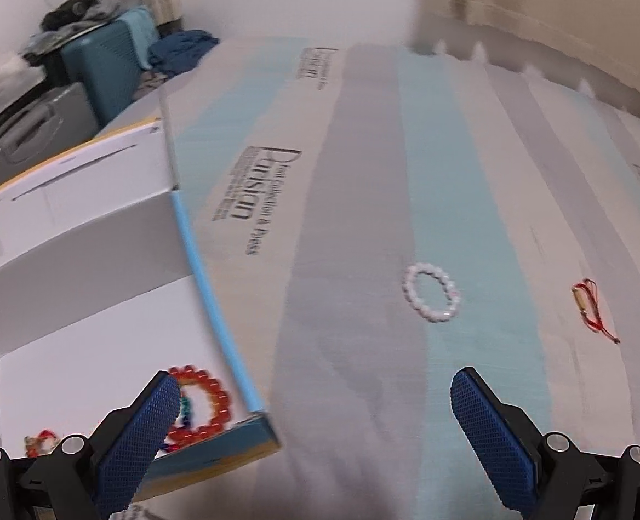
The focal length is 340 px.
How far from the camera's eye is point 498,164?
568mm

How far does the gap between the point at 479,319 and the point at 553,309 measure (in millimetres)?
116

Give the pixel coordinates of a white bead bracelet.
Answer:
[431,292]

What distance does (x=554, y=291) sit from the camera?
0.366 m

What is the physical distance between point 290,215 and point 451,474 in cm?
36.1

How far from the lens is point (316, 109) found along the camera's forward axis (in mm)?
685

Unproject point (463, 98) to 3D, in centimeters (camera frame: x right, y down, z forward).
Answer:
(37.3, -42.7, 75.2)

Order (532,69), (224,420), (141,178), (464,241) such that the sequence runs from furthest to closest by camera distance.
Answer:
(532,69) > (141,178) > (464,241) > (224,420)

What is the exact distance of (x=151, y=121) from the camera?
46.0 centimetres

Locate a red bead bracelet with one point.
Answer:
(203, 406)

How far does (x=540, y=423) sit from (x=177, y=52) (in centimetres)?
124.9

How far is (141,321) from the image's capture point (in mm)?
331

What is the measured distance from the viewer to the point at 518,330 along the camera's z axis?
12.99 inches

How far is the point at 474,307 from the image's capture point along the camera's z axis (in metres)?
0.351

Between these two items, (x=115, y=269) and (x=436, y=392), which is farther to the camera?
(x=115, y=269)

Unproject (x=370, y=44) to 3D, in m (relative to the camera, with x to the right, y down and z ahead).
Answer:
(0.169, -0.720, 0.950)

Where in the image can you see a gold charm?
(583,301)

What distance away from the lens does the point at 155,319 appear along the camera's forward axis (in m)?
0.334

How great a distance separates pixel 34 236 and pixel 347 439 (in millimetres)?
553

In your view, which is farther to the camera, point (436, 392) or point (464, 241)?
point (464, 241)

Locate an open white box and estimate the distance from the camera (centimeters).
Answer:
(98, 318), 32.9 centimeters
